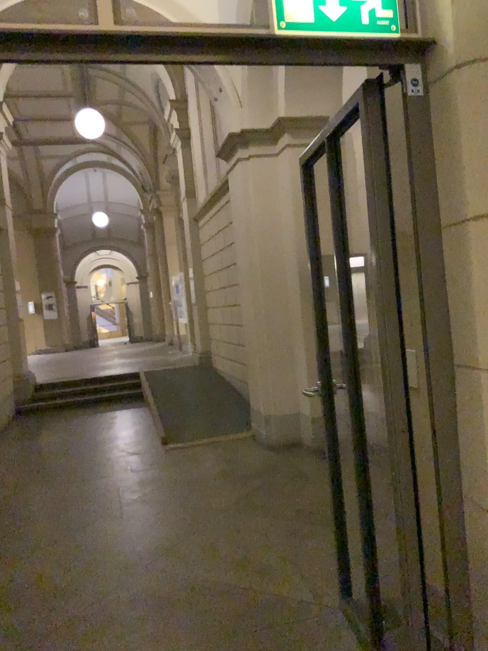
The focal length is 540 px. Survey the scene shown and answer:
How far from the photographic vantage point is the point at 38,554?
337 cm

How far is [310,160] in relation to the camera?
2100 mm

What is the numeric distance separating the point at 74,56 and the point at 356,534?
1.98m

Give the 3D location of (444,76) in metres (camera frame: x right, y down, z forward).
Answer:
(0.55, -0.66, 1.48)

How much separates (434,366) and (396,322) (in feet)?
0.57

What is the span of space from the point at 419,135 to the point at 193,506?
3.14 m

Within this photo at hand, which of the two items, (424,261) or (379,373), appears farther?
(379,373)

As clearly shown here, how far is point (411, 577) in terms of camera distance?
1.73 metres

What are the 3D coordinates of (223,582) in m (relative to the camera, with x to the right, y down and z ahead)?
(-0.10, 1.37, 2.82)

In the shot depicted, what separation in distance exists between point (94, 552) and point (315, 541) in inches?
53.0

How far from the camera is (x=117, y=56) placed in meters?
1.38

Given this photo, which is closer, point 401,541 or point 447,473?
point 447,473

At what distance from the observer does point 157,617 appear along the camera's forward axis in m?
2.56

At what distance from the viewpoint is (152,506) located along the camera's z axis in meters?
4.00

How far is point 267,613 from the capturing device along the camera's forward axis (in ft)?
8.27

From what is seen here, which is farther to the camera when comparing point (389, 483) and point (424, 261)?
point (389, 483)

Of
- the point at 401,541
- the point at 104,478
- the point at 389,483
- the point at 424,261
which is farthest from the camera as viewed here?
the point at 104,478

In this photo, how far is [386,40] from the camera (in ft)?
4.94

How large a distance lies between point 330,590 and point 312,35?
2406 mm

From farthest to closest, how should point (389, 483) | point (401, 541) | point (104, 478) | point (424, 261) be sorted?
point (104, 478), point (389, 483), point (401, 541), point (424, 261)

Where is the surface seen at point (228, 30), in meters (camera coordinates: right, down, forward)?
(-0.04, -0.73, 1.38)

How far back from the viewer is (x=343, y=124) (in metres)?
1.90

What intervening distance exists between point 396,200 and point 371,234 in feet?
0.42
